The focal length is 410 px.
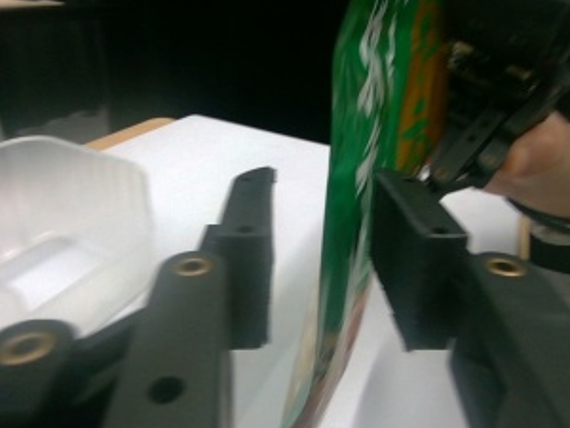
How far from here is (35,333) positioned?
6.2cm

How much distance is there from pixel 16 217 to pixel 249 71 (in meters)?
0.84

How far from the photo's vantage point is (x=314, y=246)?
1.273ft

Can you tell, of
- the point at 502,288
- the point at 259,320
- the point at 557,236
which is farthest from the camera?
the point at 557,236

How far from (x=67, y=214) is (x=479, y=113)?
0.33 metres

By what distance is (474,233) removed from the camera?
1.380ft

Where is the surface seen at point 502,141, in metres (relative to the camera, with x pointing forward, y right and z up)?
(0.184, 0.099, 0.033)

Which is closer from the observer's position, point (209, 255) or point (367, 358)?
point (209, 255)

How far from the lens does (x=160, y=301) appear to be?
0.219ft

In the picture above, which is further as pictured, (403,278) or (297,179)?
(297,179)

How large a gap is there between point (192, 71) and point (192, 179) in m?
0.85

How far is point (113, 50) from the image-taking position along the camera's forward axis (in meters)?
1.40

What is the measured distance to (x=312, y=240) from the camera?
39.6 centimetres

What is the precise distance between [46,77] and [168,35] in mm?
847

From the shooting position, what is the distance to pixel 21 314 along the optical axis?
0.754ft

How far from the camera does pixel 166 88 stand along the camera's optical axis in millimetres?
1323

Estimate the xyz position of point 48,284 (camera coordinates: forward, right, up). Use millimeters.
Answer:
(326, -186, -55)

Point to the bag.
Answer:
[369, 130]
